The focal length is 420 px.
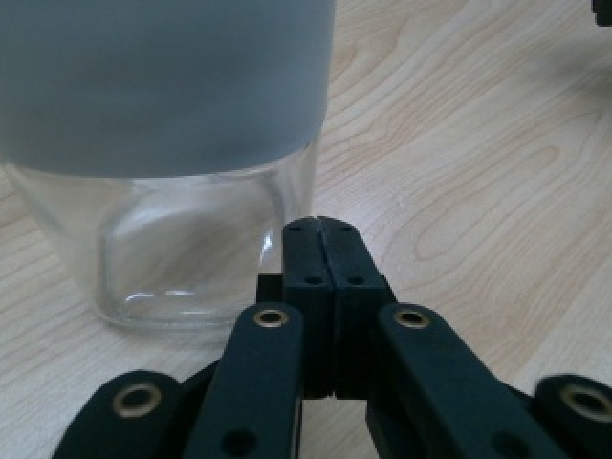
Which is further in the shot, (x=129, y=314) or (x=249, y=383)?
(x=129, y=314)

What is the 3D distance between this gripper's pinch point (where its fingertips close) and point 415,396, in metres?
0.059

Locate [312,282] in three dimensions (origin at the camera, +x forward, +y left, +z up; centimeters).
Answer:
(8.5, -0.1, -1.1)

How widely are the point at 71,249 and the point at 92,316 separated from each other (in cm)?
4.1

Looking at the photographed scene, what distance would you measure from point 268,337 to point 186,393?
0.015 meters

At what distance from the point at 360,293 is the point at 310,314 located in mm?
11

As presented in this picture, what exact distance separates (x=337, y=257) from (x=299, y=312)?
0.022 m

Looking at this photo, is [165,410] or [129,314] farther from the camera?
[129,314]

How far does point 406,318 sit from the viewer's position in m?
0.076

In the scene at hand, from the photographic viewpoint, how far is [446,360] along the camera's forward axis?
0.063 meters

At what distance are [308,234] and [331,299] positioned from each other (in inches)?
1.28

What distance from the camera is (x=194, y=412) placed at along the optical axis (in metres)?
0.062

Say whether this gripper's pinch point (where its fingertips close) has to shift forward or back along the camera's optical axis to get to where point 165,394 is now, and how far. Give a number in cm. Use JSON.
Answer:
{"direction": "back", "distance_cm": 5.7}

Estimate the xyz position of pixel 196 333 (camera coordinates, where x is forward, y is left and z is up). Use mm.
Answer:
(175, 47, -45)

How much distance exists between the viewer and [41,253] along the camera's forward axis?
17.4 centimetres

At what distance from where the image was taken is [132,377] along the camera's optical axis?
0.060 m

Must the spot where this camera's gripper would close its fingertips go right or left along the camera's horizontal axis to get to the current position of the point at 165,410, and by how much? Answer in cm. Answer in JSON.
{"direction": "left", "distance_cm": 2.0}

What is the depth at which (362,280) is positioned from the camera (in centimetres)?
8.4

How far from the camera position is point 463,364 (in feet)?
0.205

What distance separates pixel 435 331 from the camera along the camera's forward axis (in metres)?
0.070

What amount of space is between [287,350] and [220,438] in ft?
0.062

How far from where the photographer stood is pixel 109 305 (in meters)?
0.171

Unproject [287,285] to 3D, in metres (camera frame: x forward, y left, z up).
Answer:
(0.081, 0.004, -0.011)

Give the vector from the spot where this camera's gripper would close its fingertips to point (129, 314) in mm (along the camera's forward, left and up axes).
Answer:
(56, 76, -28)
